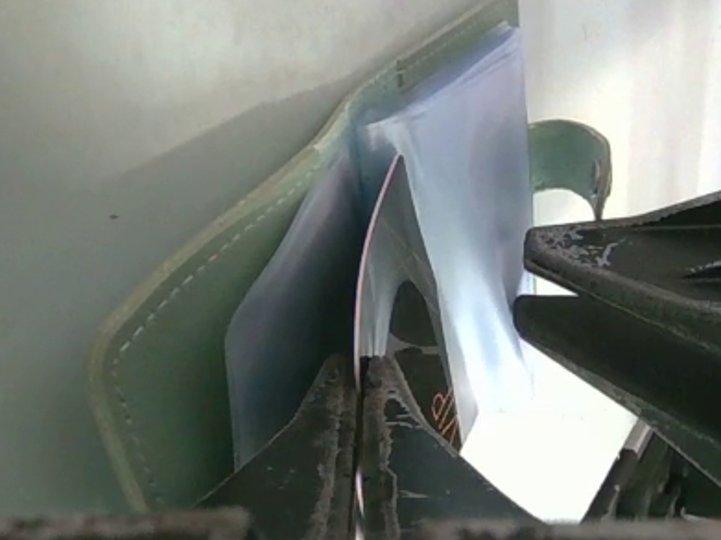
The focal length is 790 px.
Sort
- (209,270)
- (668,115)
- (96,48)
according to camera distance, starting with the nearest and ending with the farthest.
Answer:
(96,48), (209,270), (668,115)

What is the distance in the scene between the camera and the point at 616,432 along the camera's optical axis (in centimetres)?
37.6

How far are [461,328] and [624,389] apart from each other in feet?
0.141

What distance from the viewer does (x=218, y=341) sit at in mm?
133

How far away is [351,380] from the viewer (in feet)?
0.424

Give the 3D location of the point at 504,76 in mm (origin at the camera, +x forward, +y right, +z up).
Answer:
(187, 34, 46)

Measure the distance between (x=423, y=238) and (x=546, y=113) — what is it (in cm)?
10.1

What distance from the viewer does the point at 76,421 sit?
0.376 feet

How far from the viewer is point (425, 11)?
18.0 centimetres

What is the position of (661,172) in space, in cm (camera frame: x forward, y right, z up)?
(38.6, 14.7, 4.8)

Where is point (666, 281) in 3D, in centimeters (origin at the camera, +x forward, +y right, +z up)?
(18.3, 7.1, -0.3)

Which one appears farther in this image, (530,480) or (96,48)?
(530,480)

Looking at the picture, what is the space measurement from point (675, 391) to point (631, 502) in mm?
225

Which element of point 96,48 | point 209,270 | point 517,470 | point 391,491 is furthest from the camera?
point 517,470

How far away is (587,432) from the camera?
0.336 m

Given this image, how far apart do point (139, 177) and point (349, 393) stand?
0.046 m

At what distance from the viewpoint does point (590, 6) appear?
271 millimetres

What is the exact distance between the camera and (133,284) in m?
0.120

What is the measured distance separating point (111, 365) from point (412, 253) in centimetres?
7.2

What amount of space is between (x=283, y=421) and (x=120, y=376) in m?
0.037

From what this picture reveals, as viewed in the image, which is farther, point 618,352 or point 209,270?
point 618,352

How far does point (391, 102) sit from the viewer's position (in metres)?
0.163

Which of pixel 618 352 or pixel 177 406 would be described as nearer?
pixel 177 406
